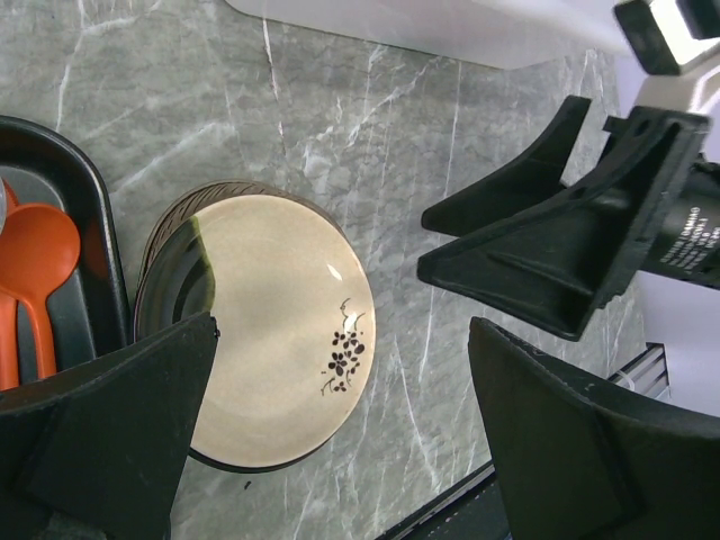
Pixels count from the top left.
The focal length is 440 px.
* **the spot at pixel [286, 73] distance to camera:** 305 mm.
* **relative depth the spot at pixel [676, 257] wrt the spot at pixel [600, 493]:** 144 mm.
* **direct distance the spot at pixel [676, 257]–the spot at pixel [321, 146]:** 228 mm.
* **the spot at pixel [321, 146] range from camera:** 321 mm.
